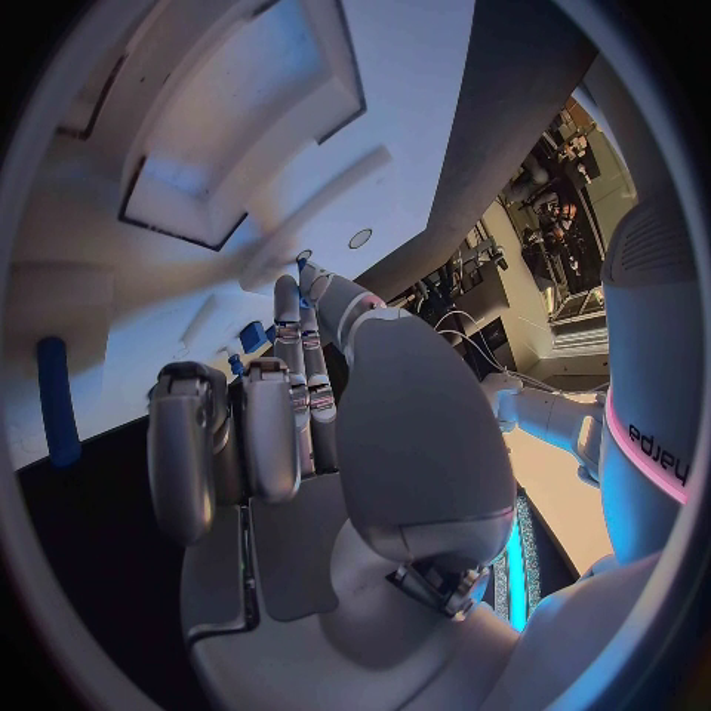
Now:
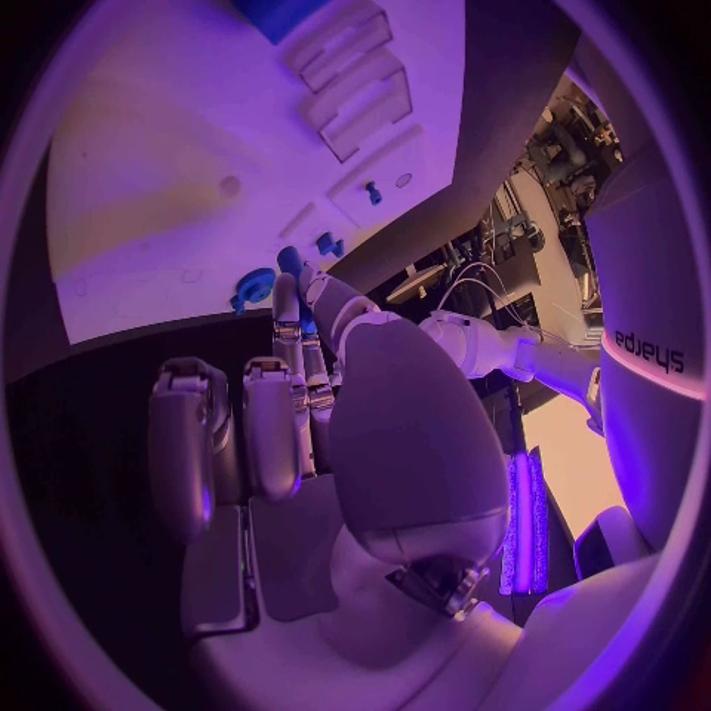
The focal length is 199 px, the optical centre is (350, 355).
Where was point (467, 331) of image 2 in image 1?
hidden
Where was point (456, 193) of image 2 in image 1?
[429, 237]
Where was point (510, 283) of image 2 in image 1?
[479, 310]
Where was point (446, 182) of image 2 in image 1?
[419, 229]
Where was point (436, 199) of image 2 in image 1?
[405, 248]
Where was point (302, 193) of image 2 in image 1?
[189, 293]
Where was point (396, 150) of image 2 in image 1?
[341, 196]
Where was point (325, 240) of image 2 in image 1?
[249, 336]
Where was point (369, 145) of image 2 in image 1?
[289, 194]
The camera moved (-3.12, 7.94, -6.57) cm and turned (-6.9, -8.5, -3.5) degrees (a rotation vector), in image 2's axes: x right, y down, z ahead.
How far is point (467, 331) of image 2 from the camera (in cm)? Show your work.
In image 1: hidden, so can't triangulate
Depth: about 37.0 cm
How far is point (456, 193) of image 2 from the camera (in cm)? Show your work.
In image 1: (429, 237)
Lens distortion: too large to triangulate
Depth: about 30.2 cm
